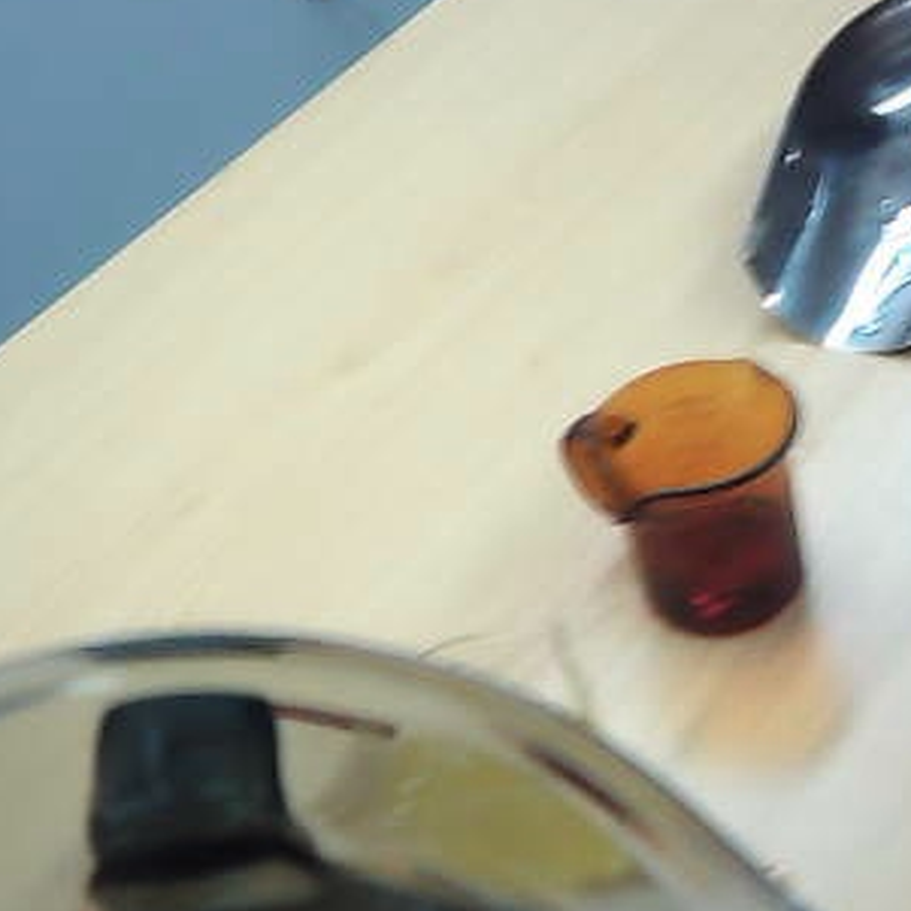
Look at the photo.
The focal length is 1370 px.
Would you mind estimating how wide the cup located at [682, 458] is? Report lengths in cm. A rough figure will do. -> 5 centimeters wide.
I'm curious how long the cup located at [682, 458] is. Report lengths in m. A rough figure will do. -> around 0.08 meters
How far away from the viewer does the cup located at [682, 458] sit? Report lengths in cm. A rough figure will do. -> The cup located at [682, 458] sits about 41 centimeters away.
